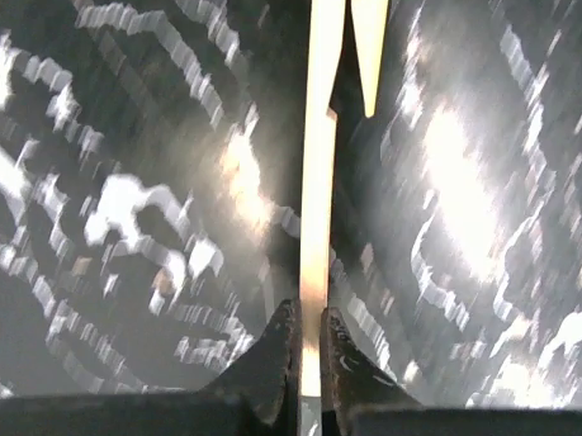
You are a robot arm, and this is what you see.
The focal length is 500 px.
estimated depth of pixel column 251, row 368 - 91 millimeters
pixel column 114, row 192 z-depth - 151 millimeters
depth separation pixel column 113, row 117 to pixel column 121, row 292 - 23 millimeters
